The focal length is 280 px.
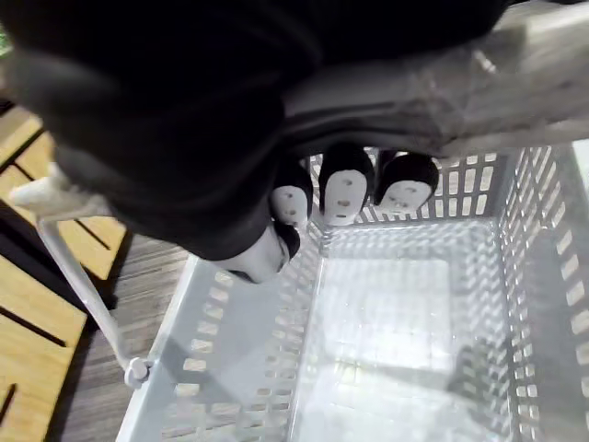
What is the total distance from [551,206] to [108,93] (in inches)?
10.01

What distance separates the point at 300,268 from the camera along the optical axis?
1.082 ft

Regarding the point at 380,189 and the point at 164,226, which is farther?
the point at 380,189

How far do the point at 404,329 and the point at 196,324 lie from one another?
226 mm

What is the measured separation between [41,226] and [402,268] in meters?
0.336

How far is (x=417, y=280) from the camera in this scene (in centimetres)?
32.6

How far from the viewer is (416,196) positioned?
0.288 feet

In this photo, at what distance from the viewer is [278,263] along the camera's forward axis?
0.107 meters

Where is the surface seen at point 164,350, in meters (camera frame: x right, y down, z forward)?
(-0.081, 0.079, 0.184)

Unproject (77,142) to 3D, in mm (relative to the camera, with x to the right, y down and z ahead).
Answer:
(-39, -17, 52)

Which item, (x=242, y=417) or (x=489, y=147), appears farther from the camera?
(x=242, y=417)

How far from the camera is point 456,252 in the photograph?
12.74 inches

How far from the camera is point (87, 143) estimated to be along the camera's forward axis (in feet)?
0.168

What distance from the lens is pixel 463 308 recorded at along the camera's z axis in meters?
0.296

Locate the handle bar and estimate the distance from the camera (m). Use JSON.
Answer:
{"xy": [460, 68], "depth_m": 0.059}

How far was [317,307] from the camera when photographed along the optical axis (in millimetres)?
352

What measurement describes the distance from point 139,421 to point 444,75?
0.222 m

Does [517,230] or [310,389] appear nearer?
[517,230]
